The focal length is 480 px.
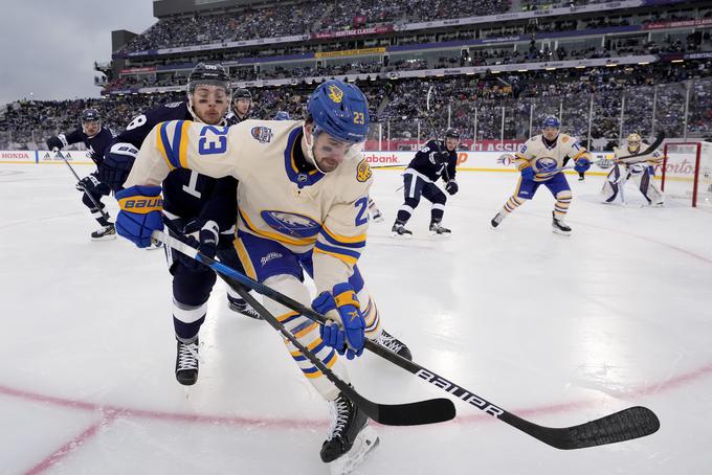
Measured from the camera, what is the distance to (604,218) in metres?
5.93

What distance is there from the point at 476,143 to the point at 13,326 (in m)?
11.6

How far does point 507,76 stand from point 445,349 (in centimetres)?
2492

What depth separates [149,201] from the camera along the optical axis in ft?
5.48

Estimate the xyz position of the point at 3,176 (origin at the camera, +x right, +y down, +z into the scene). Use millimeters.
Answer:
(-8525, -1482, 11547)

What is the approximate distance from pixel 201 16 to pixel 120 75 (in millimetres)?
7575

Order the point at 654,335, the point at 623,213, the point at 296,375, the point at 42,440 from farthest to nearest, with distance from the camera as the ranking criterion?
the point at 623,213 > the point at 654,335 > the point at 296,375 > the point at 42,440

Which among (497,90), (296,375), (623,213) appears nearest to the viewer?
(296,375)

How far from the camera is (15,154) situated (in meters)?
16.5

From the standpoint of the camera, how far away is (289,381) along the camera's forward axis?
194cm

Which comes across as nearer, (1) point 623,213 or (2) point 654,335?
(2) point 654,335

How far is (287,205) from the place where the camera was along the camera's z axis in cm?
159

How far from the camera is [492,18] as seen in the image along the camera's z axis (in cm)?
2495

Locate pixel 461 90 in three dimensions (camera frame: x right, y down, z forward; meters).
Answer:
(5.24, -7.33, 23.77)

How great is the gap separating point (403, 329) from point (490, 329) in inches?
18.0

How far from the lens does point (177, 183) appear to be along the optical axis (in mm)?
1819

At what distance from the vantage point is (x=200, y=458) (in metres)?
1.48

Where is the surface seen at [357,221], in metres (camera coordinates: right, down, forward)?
(0.01, -0.05, 1.56)

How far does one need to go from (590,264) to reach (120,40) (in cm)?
4682

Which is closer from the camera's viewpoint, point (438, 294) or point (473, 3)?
point (438, 294)

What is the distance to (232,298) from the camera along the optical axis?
2.66m

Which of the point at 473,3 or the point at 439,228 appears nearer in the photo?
the point at 439,228

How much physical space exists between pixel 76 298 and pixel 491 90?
75.7 ft
